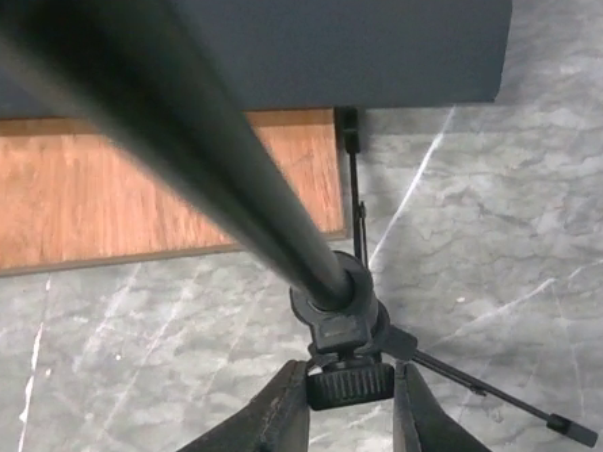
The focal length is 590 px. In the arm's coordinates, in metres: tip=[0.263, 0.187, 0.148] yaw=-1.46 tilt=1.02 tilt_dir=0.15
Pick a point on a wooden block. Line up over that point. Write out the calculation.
Wooden block: at (35, 199)
Where the gripper would land: (352, 375)
Error right in the image: about -0.173 m
Error up in the image: about 0.091 m
Image right, in the arm's axes = (cos(yaw), sin(yaw)) = (cos(-1.46), sin(-1.46)) = (0.111, -0.994)
Image up, in the arm's axes = (-sin(yaw), cos(yaw)) = (0.994, 0.111)
Move = error right * image right + error up * image up = -0.173 * (0.111, -0.994) + 0.091 * (0.994, 0.111) = (0.071, 0.182) m
Target = tip + move = (0.263, 0.187) + (0.071, 0.182) = (0.334, 0.369) m
Distance to move = sqrt(0.071^2 + 0.182^2) = 0.195 m
Lined up to begin with (within 0.02 m)? 0.195 >= 0.02, so no
